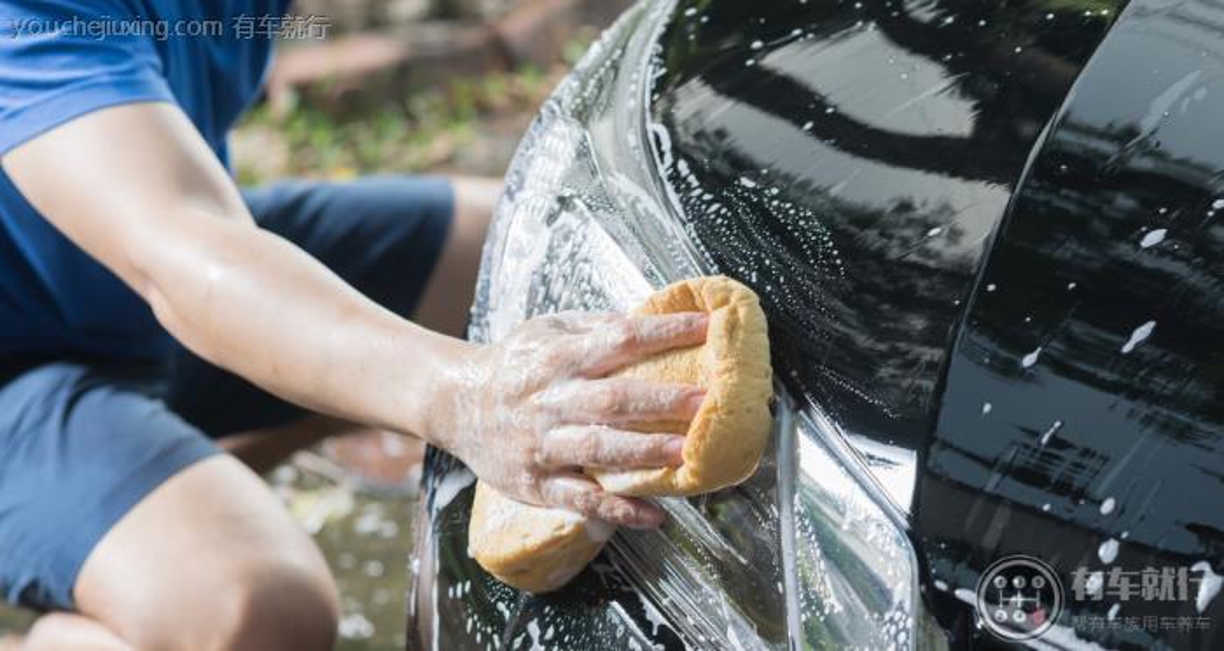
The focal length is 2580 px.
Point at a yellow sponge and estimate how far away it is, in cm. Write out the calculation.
Position in the image: (707, 441)
Opposite edges: (504, 581), (766, 329)
Size in the image = sqrt((766 - 504)^2 + (581 - 329)^2) = 364 px
Physical size ≈ 22.0 cm
Depth = focal length * physical size / size in the image = 2580 * 22.0 / 364 = 155.9 cm
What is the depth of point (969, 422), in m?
1.471
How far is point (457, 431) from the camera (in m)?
1.662
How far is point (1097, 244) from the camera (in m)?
1.481
